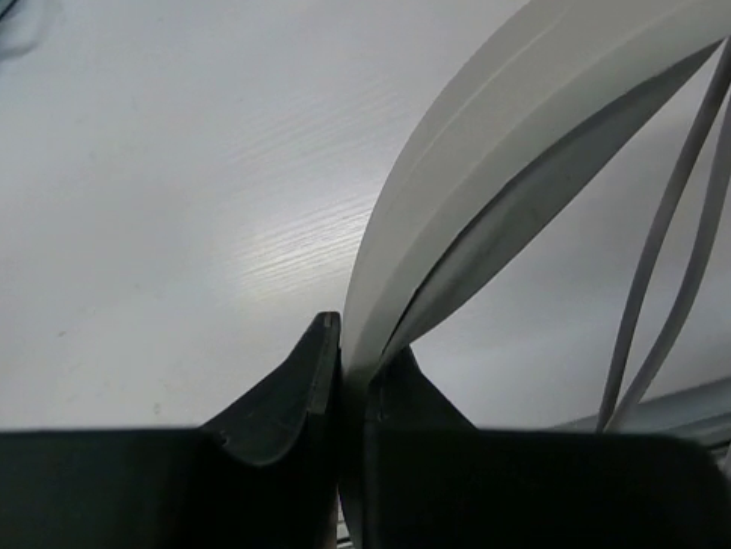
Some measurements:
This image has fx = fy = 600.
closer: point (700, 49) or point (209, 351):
Point (700, 49).
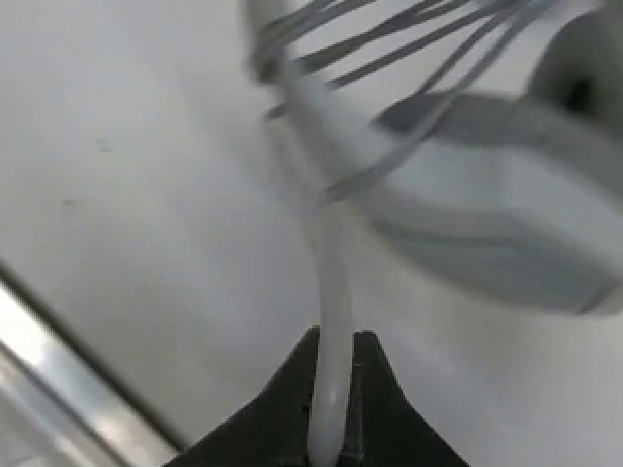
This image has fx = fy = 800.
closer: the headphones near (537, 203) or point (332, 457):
Point (332, 457).
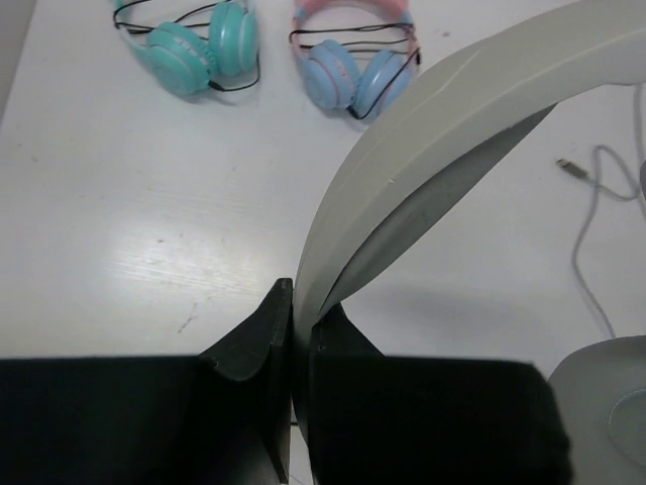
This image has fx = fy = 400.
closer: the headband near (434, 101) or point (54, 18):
The headband near (434, 101).
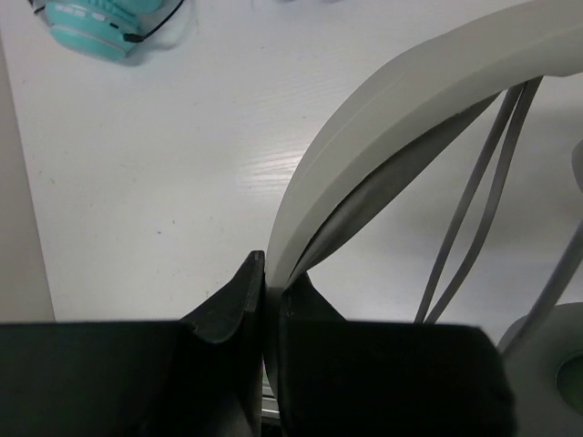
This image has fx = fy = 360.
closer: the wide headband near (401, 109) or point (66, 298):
The wide headband near (401, 109).
